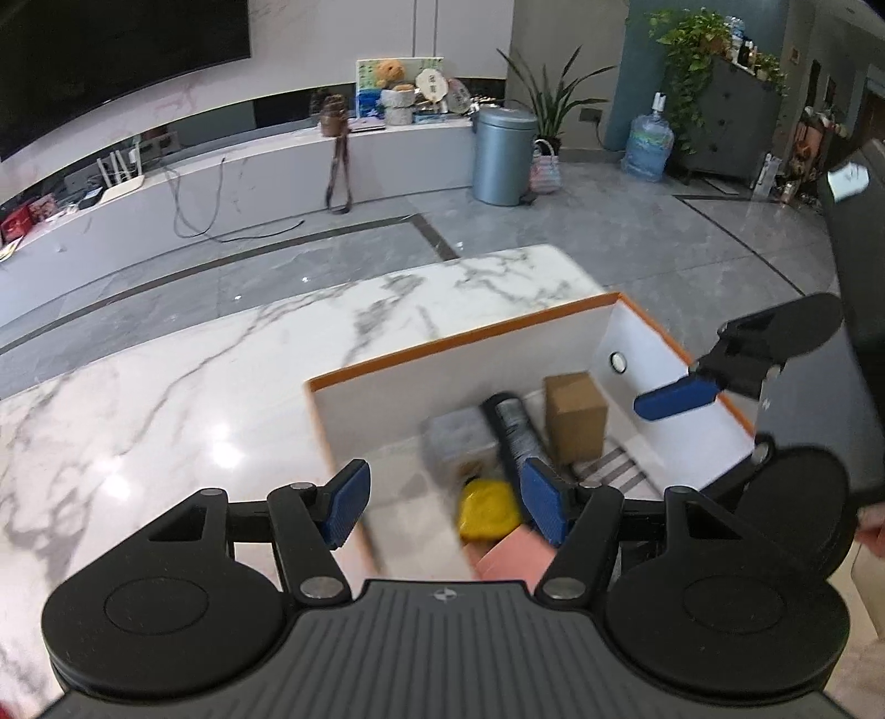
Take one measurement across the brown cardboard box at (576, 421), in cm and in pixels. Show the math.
True size ~ 7.7 cm
Endpoints: (575, 373), (578, 463)
Apparent size = sqrt((578 - 575)**2 + (463 - 373)**2) = 90 px
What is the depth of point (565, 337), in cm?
36.2
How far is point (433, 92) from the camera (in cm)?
147.0
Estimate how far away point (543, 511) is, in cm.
11.0
